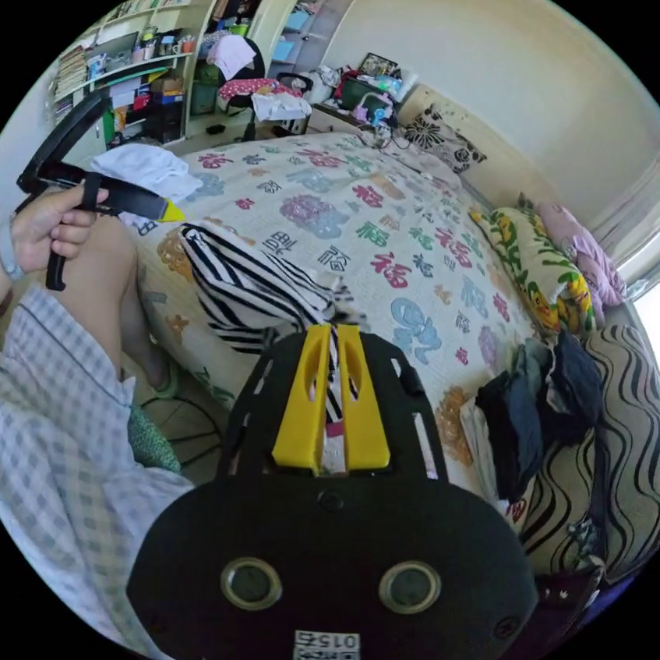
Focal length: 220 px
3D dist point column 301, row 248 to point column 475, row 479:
78.9 cm.
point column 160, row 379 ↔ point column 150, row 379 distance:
4.3 cm.
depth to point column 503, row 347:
70.3 cm.
